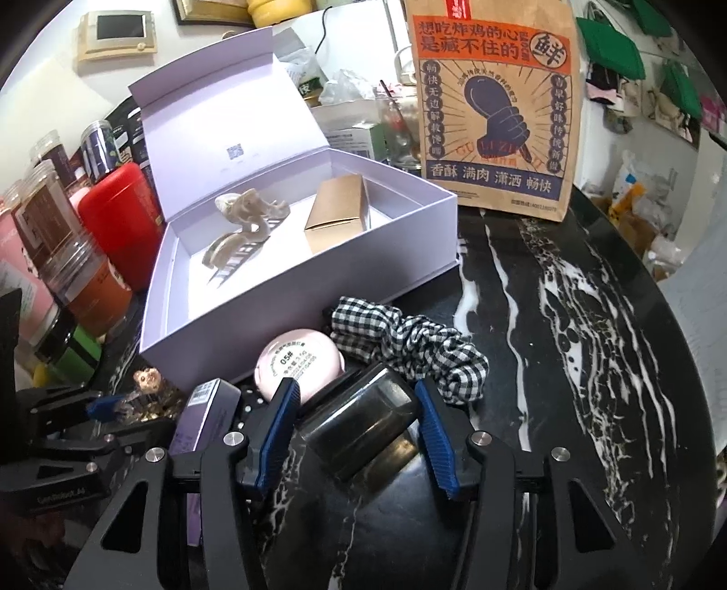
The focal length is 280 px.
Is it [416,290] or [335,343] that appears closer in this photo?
[335,343]

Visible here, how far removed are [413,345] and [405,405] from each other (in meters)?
0.04

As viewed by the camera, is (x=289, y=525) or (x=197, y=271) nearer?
(x=289, y=525)

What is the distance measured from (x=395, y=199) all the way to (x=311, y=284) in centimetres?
13.3

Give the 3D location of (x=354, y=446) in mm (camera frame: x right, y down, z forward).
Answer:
(-1, 49, 92)

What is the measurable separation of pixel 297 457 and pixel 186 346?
0.09 metres

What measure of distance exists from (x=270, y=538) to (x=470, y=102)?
339mm

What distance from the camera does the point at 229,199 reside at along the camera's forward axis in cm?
25.8

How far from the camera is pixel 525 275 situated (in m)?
0.19

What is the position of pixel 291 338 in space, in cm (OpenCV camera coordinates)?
(-3.8, 1.6, 15.7)

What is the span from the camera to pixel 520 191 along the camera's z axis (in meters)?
0.22

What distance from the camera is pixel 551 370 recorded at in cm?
13.3

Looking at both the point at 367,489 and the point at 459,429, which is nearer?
the point at 459,429

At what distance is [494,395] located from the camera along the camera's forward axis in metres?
0.13

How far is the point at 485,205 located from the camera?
0.25 meters

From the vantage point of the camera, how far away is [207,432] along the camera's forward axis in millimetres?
112

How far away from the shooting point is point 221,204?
9.85 inches

